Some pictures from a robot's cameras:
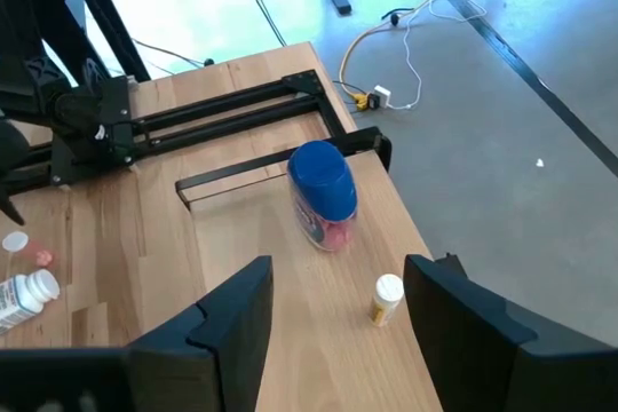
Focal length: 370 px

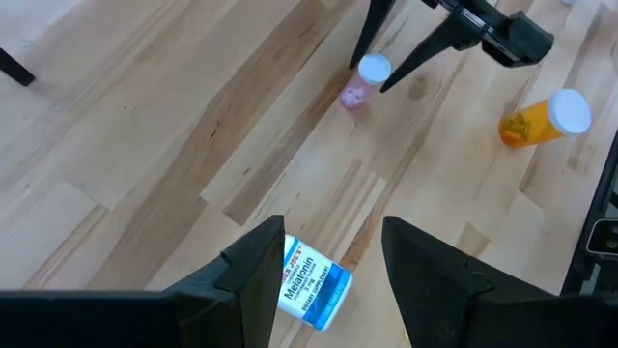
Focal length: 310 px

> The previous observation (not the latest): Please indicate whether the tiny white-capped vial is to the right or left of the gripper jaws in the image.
Right
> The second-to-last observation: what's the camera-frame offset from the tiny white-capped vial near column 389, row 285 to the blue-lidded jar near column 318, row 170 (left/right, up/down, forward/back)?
Left: 0.045 meters, up: 0.076 meters, forward: 0.028 meters
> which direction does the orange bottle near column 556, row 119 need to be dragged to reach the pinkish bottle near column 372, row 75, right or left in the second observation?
Left
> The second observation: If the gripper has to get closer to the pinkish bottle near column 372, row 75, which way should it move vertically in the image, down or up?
Up
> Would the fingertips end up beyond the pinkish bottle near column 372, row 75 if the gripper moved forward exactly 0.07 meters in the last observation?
Nope
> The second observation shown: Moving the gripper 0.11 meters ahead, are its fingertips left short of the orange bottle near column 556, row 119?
Yep
